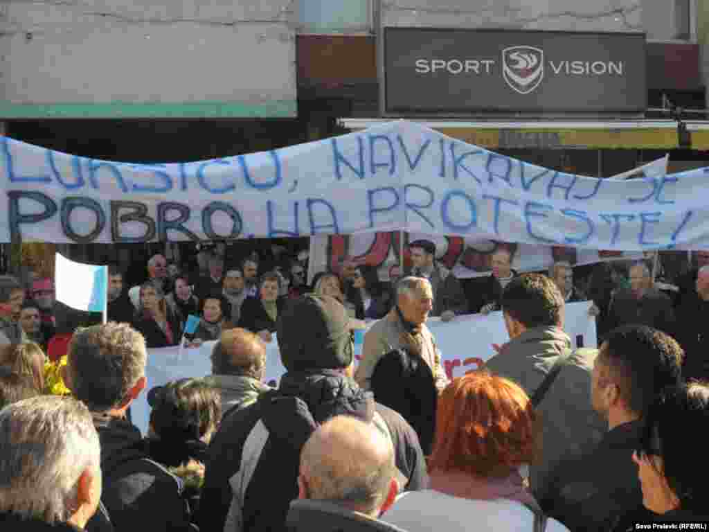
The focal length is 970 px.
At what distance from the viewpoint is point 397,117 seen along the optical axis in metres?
11.6

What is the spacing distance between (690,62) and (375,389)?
1078cm

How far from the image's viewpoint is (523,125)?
1022cm

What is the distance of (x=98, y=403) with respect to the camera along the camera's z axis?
3.05 metres

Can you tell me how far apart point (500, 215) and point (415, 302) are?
1.72 meters

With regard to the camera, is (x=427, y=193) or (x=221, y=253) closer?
(x=427, y=193)

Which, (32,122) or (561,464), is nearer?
(561,464)

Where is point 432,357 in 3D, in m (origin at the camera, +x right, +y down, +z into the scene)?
(0.41, 0.48, 5.09)

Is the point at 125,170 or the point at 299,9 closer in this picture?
the point at 125,170

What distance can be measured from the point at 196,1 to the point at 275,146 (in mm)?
2437

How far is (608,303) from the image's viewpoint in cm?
736

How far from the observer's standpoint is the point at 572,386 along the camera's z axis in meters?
3.47

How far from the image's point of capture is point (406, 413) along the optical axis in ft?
14.1

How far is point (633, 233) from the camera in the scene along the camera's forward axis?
22.0 ft

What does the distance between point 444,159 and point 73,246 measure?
756 cm

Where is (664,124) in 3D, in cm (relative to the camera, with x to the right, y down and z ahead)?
(331, -151, 1041)

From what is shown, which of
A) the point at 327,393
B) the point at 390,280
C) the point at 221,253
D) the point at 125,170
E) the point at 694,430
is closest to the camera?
the point at 694,430

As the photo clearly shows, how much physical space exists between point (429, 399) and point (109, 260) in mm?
9047

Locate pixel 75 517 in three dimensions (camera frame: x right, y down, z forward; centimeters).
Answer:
(-65, 58, 225)

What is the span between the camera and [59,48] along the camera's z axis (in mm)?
11656

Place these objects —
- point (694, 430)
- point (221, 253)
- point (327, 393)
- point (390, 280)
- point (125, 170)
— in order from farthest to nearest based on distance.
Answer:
point (221, 253), point (390, 280), point (125, 170), point (327, 393), point (694, 430)

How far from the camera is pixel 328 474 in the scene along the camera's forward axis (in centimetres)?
219

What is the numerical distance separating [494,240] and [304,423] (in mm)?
3916
